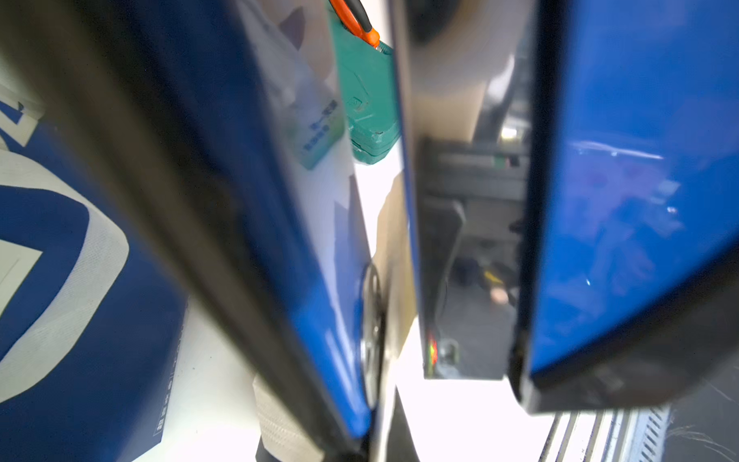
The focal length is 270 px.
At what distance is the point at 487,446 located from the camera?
302 mm

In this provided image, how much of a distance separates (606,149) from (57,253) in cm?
26.7

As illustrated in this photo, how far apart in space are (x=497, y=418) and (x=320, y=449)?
1.091 feet

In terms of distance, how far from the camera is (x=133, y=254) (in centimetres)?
19.9

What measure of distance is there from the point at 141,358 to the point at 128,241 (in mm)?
84

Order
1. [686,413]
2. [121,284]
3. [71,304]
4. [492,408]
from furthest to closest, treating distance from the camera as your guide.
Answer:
[686,413] > [492,408] > [121,284] > [71,304]

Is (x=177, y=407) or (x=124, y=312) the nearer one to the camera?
(x=124, y=312)

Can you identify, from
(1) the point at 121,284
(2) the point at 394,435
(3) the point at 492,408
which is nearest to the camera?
(2) the point at 394,435

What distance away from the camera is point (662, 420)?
1.155 feet

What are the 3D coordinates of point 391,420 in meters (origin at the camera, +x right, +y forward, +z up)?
(0.006, 0.070, -0.046)

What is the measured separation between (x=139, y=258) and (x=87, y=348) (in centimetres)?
6.0

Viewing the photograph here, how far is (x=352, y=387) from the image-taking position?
6.4cm

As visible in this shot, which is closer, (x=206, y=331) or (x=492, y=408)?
(x=206, y=331)

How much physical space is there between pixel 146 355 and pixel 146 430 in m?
0.06

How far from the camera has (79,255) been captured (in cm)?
18.1

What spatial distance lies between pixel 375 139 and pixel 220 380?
1.012 feet

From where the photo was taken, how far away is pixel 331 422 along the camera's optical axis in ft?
0.20

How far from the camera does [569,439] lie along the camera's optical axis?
321 mm

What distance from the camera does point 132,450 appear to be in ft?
0.66

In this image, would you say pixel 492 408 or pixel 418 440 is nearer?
pixel 418 440

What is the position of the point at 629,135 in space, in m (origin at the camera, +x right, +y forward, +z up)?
(0.039, 0.040, 0.013)

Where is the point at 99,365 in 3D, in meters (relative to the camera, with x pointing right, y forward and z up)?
(-0.174, 0.177, -0.081)

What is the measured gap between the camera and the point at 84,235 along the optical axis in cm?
18.2
